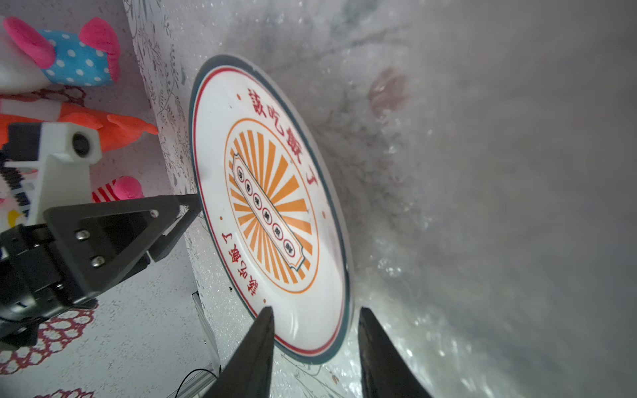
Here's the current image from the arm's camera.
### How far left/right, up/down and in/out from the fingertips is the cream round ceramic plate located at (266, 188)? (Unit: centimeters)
3.3 to the left; 2.8 up; 6.6 forward

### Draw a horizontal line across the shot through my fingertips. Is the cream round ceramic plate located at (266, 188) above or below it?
above

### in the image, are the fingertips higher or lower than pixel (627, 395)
higher

